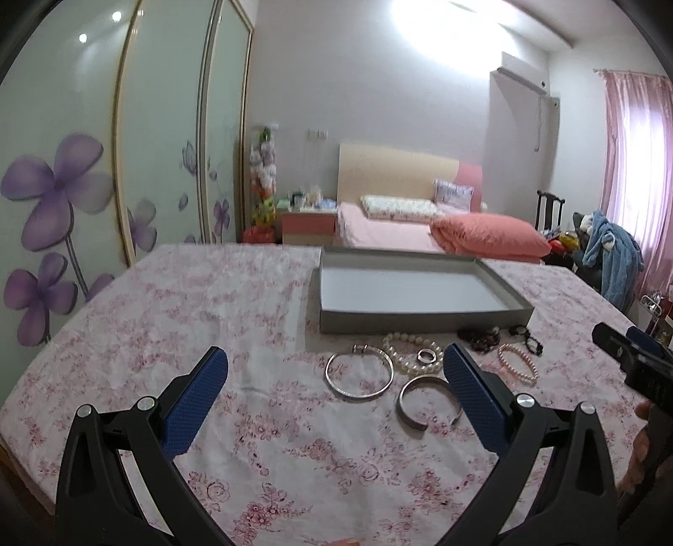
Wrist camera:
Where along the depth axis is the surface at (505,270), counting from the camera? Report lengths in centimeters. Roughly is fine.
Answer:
52
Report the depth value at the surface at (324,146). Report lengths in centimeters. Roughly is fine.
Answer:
215
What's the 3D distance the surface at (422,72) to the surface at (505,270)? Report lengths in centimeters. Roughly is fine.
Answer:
238
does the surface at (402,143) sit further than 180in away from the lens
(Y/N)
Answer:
N
